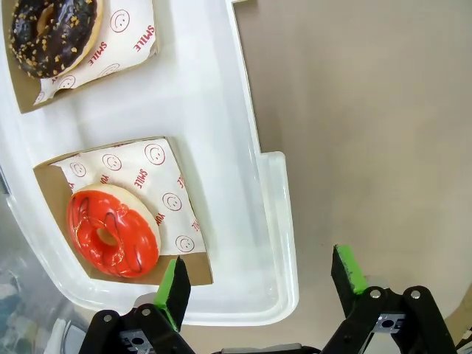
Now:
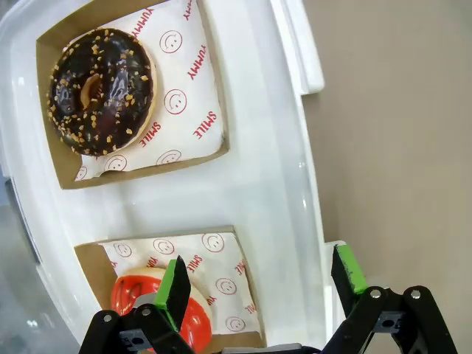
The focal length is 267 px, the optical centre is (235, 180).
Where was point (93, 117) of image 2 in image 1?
[43, 41]
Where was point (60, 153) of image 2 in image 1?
[20, 80]
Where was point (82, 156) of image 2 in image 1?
[41, 82]
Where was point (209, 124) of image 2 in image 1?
[147, 37]
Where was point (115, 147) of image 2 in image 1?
[63, 66]
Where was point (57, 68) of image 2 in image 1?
[17, 5]
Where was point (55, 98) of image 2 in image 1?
[15, 31]
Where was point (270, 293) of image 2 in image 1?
[214, 209]
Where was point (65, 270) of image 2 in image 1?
[32, 198]
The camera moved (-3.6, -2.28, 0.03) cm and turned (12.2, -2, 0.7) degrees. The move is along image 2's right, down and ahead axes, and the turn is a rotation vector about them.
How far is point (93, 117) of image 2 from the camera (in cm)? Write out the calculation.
Same point in image 1: (43, 41)
Lens distortion: too large to triangulate
Depth ~ 15.2 cm
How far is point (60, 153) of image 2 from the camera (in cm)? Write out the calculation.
Same point in image 1: (20, 80)
Lens distortion: too large to triangulate
Depth ~ 17.8 cm
